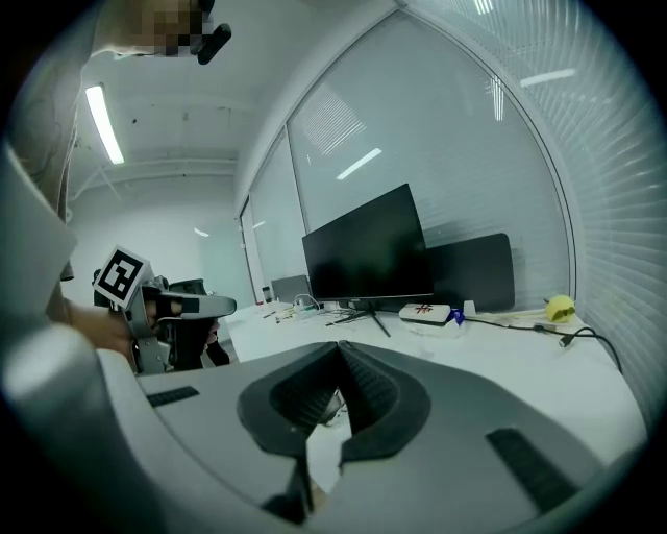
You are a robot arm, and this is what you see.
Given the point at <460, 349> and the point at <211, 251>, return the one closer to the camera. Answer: The point at <460, 349> and the point at <211, 251> differ in depth, and the closer of them is the point at <460, 349>.
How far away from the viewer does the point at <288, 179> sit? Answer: The point at <288, 179> appears at a camera distance of 1200mm.
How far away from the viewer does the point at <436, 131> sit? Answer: By my estimate, the point at <436, 131> is 425mm from the camera.
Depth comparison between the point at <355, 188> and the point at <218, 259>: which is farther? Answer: Ranking the point at <355, 188> and the point at <218, 259> by depth, the farther comes out as the point at <218, 259>.
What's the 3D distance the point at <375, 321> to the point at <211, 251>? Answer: distance from the point at <375, 321> to the point at <211, 251> is roughly 3080mm
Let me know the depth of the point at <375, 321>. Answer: The point at <375, 321> appears at a camera distance of 619mm.
